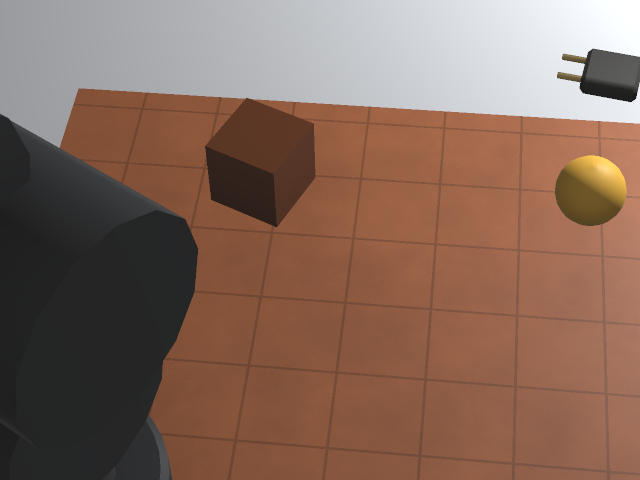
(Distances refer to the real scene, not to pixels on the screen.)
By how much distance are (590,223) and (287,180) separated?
0.185 m

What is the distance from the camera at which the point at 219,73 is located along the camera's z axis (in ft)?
3.167

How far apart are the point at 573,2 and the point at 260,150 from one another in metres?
0.294

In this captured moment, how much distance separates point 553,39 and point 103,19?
0.319m

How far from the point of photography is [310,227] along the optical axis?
86.9 cm

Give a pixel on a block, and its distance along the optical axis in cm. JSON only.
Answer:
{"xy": [261, 161], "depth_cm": 84.0}

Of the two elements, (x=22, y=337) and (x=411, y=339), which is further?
(x=411, y=339)

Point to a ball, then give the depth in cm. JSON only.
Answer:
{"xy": [590, 190], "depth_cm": 83.5}

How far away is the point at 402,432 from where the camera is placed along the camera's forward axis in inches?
30.33

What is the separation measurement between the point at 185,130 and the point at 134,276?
16.64 inches

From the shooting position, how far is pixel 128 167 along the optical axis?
905 mm

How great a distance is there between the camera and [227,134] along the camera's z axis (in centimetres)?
85.5

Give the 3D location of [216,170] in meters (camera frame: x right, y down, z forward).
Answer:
(-0.063, -0.043, 0.861)

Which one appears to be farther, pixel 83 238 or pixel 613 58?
pixel 613 58

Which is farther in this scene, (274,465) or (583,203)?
(583,203)

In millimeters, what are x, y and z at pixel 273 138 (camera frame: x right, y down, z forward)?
(-28, -61, 852)

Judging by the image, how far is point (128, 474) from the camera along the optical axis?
2.349ft

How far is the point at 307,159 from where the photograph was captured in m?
0.873

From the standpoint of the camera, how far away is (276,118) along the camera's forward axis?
86.3 centimetres
